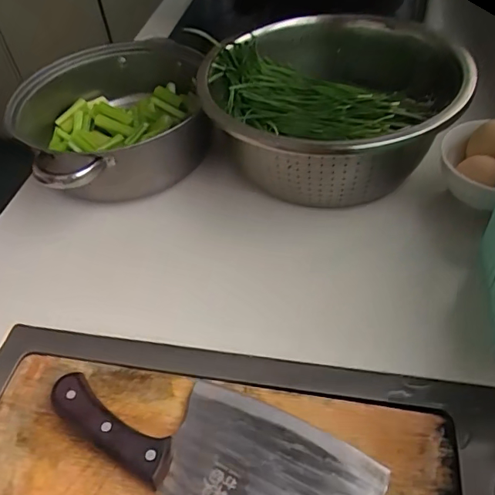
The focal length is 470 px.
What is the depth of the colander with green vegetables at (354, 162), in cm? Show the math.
Endpoints: (196, 89), (476, 89)
Real size ≈ 31.1 cm
Size in the image = 476 − 196 = 280 px
Depth = focal length × real size / size in the image = 470 × 31.1 / 280 = 52.2 cm
